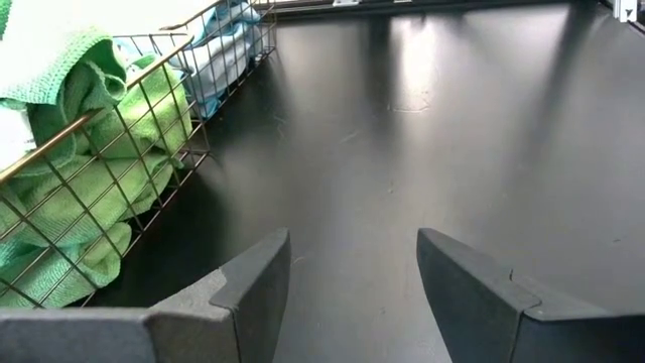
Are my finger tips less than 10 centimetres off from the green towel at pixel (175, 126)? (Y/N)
N
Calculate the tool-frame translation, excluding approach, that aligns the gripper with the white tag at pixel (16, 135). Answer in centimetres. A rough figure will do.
17 centimetres left and 2 centimetres up
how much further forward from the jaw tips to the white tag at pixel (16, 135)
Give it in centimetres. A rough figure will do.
about 7 centimetres
